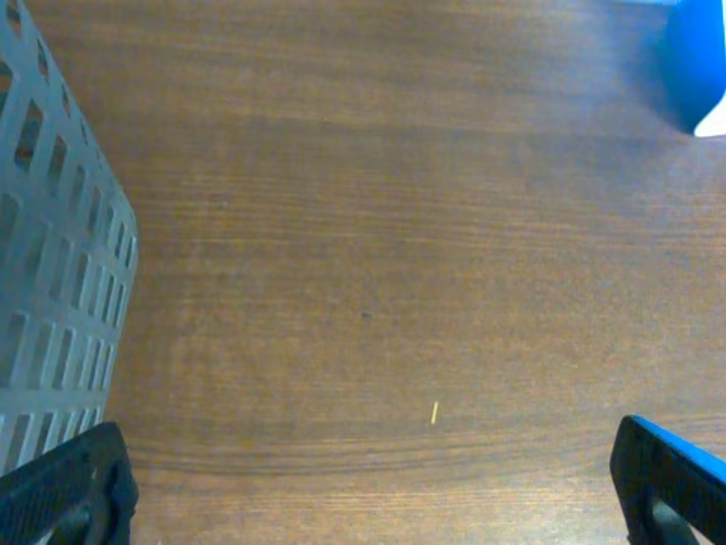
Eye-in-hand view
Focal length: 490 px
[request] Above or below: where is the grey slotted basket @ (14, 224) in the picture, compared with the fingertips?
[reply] Above
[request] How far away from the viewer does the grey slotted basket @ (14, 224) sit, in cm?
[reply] 18.7 cm
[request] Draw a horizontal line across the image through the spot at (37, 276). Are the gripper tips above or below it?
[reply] Below
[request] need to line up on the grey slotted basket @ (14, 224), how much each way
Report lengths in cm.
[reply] Left 13.8 cm; up 0.7 cm
